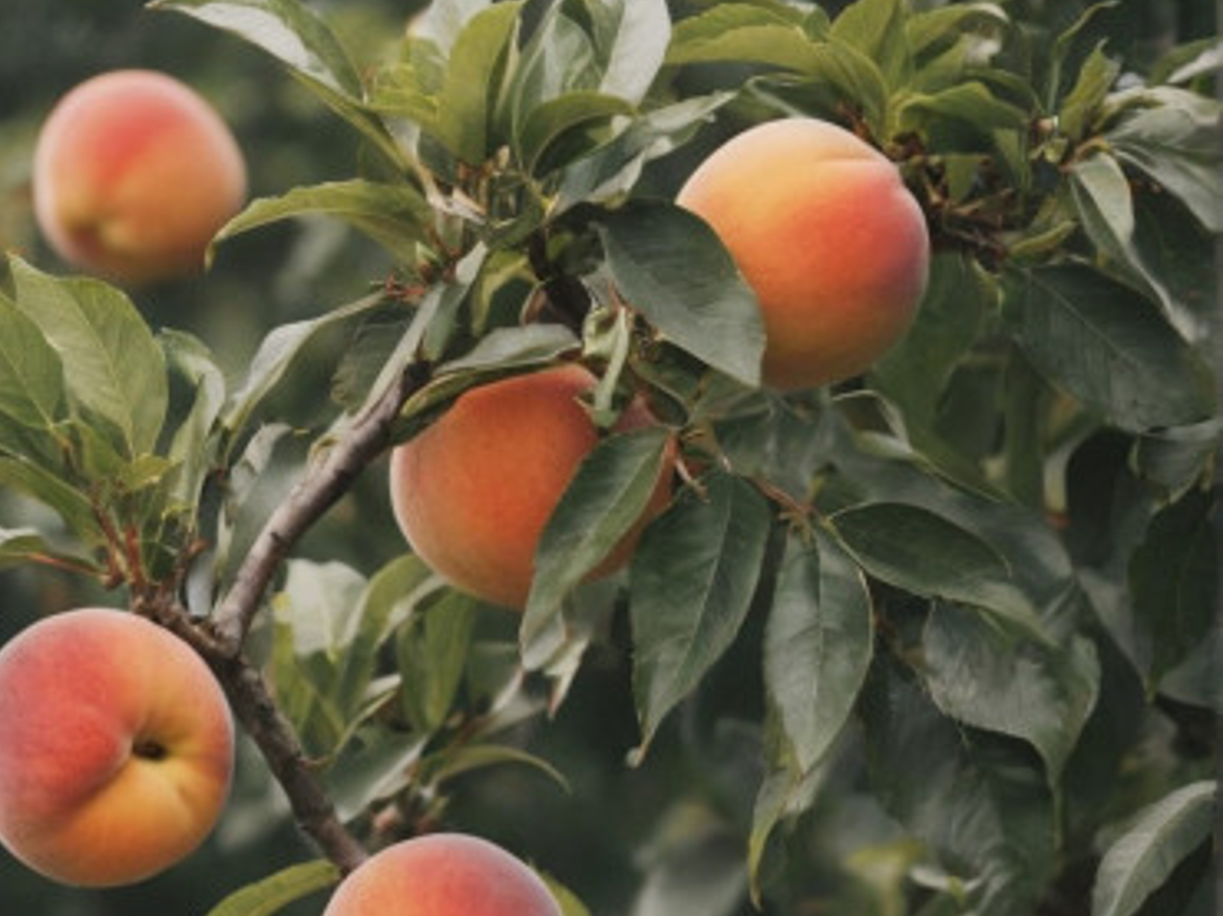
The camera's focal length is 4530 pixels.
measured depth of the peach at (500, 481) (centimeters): 117
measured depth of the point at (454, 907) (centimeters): 119
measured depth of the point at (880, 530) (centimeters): 118
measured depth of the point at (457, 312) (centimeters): 116
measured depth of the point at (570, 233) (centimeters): 116
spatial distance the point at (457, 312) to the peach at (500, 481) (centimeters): 4
